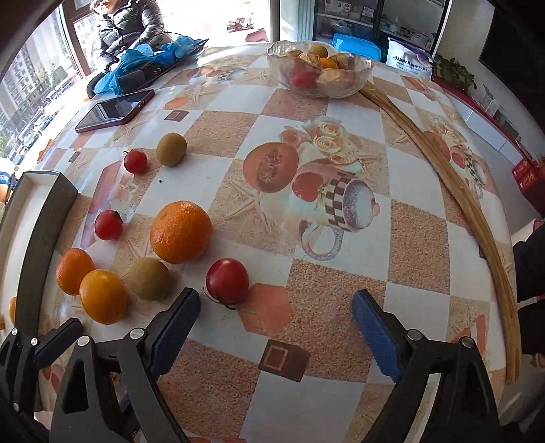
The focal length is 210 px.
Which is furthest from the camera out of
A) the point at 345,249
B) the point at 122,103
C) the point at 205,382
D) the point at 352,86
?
the point at 122,103

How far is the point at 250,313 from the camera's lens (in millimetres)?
113

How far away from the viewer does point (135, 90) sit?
0.230 metres

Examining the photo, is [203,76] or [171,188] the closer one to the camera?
[171,188]

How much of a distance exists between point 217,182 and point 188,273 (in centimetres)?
6.9

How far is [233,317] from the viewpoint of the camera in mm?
111

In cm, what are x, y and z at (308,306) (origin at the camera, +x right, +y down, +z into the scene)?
(1.9, 4.2, 11.4)

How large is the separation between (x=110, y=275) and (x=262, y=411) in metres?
0.122

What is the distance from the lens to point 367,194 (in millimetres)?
145

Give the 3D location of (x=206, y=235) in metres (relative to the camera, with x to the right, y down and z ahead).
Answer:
(-0.038, 0.002, 0.111)

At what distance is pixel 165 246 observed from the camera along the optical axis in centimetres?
10.1

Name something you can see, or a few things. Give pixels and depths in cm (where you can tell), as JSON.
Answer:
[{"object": "phone", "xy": [114, 111], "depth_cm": 20.3}, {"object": "glass bowl", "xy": [320, 73]}, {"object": "long wooden stick", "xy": [477, 218]}, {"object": "red fruit", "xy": [227, 280], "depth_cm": 10.2}]

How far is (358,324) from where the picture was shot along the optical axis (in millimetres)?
99

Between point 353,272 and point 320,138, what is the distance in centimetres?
11.7

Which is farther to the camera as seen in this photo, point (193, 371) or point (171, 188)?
point (171, 188)

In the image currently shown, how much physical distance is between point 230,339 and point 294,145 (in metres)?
0.151

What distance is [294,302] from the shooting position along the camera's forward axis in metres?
0.115

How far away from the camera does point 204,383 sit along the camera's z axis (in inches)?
3.70
